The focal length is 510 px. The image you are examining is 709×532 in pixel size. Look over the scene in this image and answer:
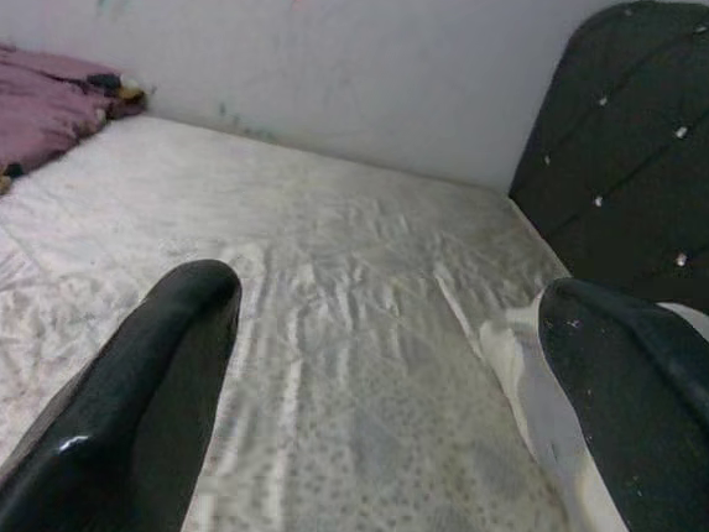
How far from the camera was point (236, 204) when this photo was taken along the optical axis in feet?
3.234

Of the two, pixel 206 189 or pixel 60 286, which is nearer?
pixel 60 286

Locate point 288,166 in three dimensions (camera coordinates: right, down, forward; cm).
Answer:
(-16.1, -24.5, 123.0)

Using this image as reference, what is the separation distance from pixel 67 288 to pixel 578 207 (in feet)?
3.189

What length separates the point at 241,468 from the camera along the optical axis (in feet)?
1.630

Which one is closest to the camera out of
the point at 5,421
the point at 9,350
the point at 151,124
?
the point at 5,421

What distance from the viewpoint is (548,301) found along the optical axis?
3.94 inches

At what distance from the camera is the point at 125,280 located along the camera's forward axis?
2.315ft

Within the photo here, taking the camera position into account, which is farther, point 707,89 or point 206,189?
point 206,189

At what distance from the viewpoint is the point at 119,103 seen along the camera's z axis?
121.0 cm

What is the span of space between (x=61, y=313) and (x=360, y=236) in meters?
0.539

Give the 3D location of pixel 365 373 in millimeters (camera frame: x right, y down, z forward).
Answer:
(15, 141, 661)

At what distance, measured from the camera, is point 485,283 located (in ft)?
3.114

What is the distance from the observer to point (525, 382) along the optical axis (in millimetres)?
630

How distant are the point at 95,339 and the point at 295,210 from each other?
50.3 centimetres

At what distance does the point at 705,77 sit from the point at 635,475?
96.9 cm

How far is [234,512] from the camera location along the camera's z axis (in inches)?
18.00

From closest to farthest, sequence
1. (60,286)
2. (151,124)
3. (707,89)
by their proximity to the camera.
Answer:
(60,286), (707,89), (151,124)

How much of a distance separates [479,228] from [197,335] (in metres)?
1.141

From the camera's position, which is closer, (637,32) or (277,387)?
(277,387)

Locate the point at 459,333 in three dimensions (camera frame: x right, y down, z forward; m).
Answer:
(0.167, 0.107, 0.794)

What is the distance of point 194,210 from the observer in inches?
36.41
